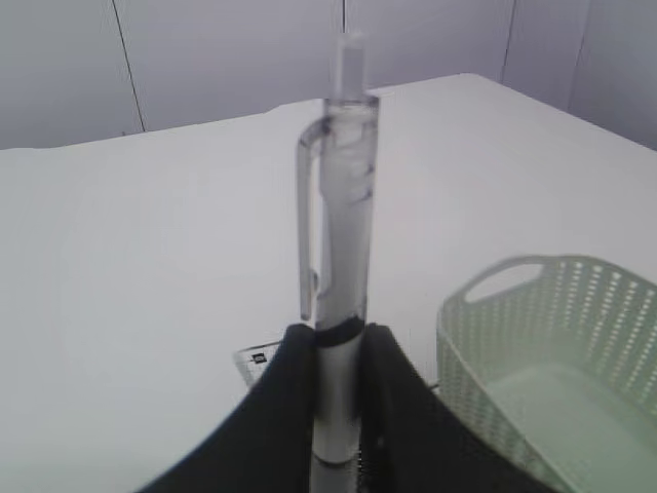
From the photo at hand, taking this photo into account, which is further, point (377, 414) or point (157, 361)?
point (157, 361)

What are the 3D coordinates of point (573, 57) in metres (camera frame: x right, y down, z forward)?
(0.449, -0.317, 0.935)

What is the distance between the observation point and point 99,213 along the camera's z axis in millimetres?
569

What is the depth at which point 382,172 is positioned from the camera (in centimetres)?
64.4

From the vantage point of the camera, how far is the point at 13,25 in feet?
2.48

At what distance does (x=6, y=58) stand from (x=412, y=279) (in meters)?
0.71

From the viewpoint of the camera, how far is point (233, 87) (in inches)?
36.49

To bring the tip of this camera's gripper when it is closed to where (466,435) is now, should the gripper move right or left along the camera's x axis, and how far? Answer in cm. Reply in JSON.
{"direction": "right", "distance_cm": 1.8}

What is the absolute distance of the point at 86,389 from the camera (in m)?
0.37

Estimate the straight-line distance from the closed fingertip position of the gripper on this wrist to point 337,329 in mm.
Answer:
14

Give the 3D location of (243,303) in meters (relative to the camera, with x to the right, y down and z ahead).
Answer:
(-0.075, 0.065, 0.443)

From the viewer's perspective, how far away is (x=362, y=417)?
0.11 meters

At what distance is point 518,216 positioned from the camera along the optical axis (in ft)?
1.82

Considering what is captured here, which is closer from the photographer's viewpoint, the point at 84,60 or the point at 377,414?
the point at 377,414

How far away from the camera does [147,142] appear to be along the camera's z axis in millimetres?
727

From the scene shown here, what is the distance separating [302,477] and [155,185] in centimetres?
58.2

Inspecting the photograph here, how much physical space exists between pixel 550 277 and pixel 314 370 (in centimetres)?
29.8

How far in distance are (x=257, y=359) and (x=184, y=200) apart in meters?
0.27

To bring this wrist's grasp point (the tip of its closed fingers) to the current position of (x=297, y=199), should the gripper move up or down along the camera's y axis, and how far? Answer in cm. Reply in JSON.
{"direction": "up", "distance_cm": 6.6}

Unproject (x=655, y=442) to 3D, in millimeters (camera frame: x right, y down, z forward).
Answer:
(211, 137, 328)

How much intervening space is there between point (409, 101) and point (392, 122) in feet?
0.32

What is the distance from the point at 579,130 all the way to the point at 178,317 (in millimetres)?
620

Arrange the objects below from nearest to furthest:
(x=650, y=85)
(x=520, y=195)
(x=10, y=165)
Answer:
(x=520, y=195) → (x=10, y=165) → (x=650, y=85)

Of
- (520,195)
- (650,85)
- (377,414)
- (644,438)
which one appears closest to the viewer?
(377,414)

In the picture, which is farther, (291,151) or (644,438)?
(291,151)

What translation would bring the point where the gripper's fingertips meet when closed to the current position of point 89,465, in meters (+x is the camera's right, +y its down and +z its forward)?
(-0.153, 0.117, 0.201)

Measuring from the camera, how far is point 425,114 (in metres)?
0.80
